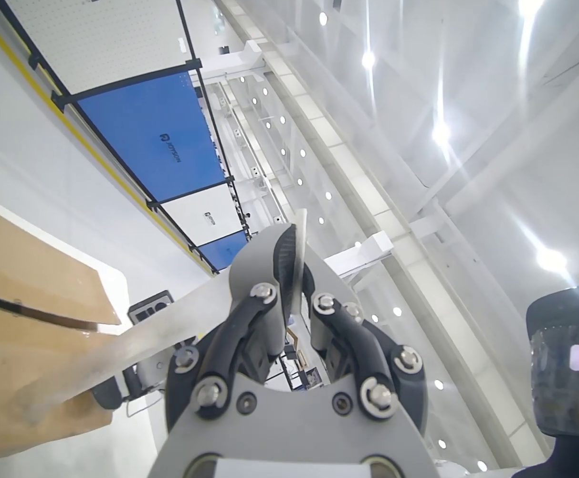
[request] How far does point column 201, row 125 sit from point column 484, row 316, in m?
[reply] 6.641 metres
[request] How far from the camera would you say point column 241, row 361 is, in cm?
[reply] 7.5 centimetres
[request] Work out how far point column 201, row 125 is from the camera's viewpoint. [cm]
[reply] 232.8 centimetres
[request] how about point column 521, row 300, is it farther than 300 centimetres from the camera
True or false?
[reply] True
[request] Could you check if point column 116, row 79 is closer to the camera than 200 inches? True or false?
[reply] True
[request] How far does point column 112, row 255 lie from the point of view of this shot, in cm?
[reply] 178.5 centimetres
